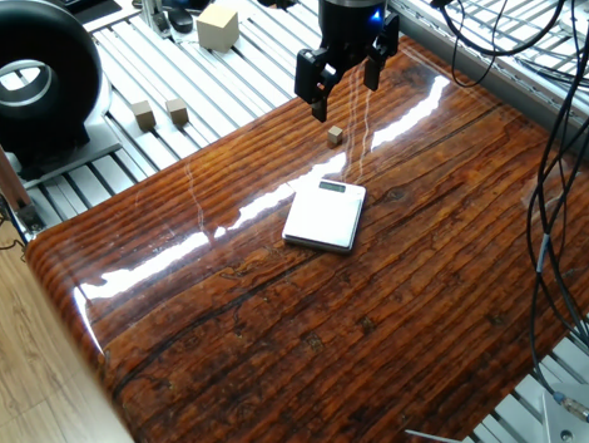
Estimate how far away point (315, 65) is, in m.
0.638
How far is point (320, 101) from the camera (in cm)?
69.4
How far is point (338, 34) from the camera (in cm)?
62.7
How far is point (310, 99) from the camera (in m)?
0.670
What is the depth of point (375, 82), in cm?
74.7
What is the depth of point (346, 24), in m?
0.614
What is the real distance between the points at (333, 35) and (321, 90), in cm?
7.0
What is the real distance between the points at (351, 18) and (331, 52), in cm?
5.0
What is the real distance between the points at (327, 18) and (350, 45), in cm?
5.0
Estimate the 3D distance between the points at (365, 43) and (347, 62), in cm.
3.0
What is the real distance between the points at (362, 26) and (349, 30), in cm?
1.5
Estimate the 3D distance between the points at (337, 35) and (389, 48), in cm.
11.3
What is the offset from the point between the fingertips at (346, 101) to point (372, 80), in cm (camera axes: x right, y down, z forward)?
3.4, -2.7, 0.7
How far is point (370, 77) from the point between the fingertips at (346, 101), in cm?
4.5
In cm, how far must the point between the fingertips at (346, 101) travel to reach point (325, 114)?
4.7
